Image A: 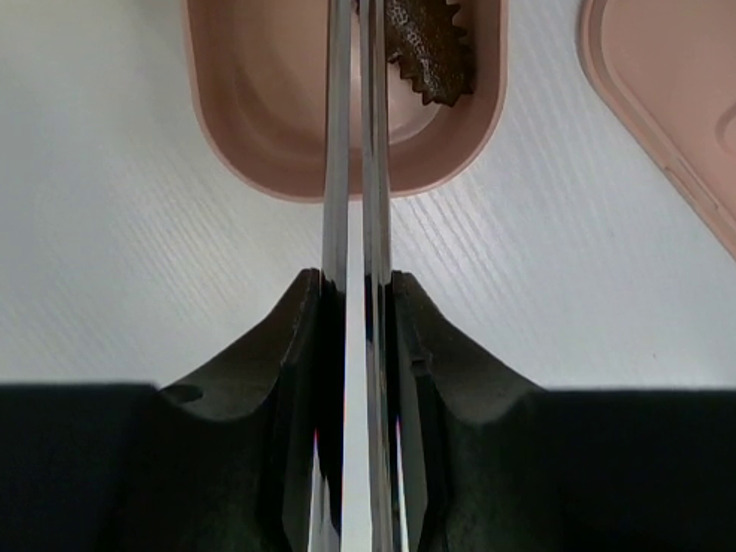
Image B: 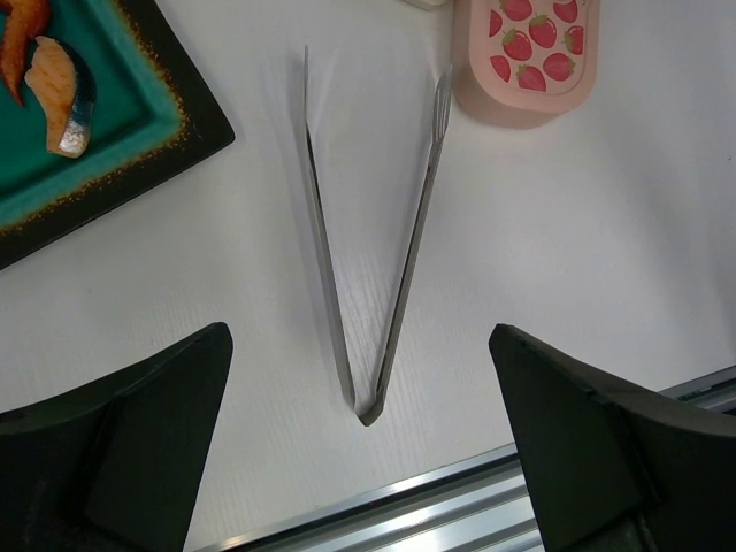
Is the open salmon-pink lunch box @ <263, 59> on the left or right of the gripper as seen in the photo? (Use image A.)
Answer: Left
